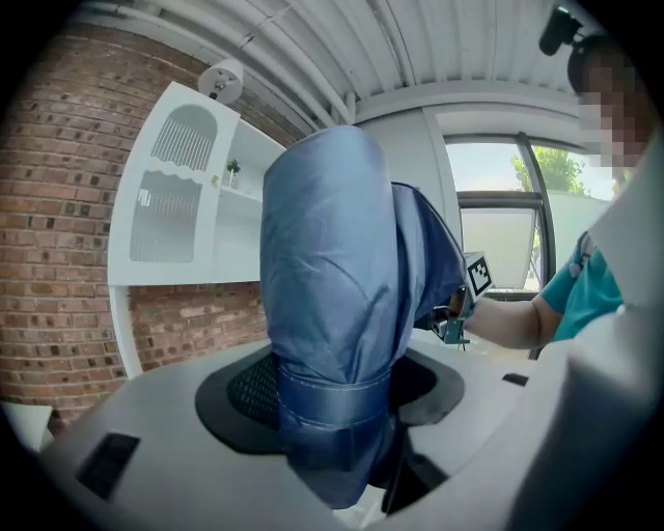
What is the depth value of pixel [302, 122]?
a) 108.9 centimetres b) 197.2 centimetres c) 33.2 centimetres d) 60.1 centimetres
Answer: a) 108.9 centimetres
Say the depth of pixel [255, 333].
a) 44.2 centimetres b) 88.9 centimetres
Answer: b) 88.9 centimetres
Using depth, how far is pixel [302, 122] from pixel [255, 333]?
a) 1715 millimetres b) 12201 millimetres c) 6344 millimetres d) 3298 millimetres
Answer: a) 1715 millimetres
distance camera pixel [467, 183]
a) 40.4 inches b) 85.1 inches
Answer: a) 40.4 inches
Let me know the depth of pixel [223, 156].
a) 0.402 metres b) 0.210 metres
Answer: a) 0.402 metres
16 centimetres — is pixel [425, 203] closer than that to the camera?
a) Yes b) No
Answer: a) Yes
